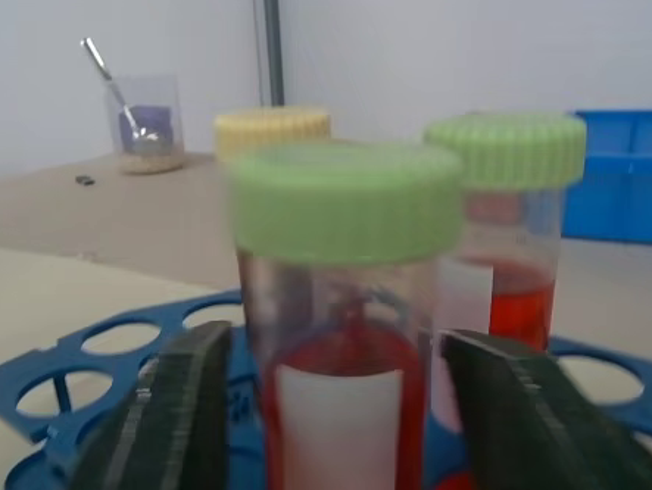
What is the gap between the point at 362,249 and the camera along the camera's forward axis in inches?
3.01

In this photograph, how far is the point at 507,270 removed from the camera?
0.125 m

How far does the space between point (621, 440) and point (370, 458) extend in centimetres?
4.0

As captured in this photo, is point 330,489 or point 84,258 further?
point 84,258

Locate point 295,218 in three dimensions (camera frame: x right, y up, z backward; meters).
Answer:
(-0.004, 0.004, -0.080)

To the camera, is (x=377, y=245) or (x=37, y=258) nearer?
(x=377, y=245)

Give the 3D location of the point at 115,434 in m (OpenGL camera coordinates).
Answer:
(-0.024, -0.022, -0.063)

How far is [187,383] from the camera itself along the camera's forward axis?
0.076 metres

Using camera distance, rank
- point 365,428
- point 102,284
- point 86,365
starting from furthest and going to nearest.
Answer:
point 102,284 > point 86,365 > point 365,428

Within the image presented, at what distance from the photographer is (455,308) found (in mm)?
132

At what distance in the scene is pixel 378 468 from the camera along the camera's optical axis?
0.095 metres

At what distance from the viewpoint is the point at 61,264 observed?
404 millimetres

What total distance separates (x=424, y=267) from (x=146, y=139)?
0.679 m

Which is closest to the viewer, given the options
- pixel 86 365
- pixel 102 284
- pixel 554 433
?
pixel 554 433

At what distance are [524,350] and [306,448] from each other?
0.124 ft

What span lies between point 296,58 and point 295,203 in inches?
39.97

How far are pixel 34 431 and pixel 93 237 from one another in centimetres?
35.5

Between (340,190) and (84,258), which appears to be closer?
(340,190)

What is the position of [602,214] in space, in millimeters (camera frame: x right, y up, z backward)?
(184, 20, -395)

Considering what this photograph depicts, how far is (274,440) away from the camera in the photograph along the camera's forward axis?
0.319 feet

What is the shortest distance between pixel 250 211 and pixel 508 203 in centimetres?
5.9

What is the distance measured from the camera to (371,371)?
3.30 inches

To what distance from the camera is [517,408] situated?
0.076m
